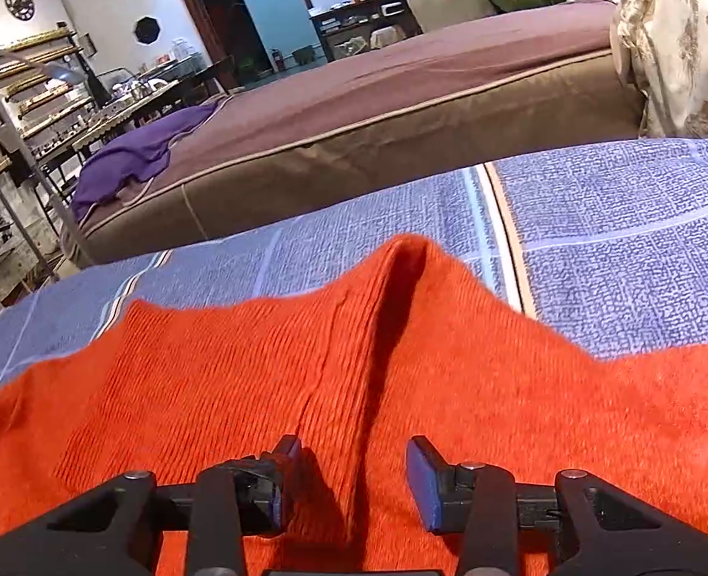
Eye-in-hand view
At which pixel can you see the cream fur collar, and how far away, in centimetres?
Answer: I don't see a cream fur collar.
Report the depth value at the surface at column 432, row 471. Tell me briefly.
Answer: 9.5 cm from the camera.
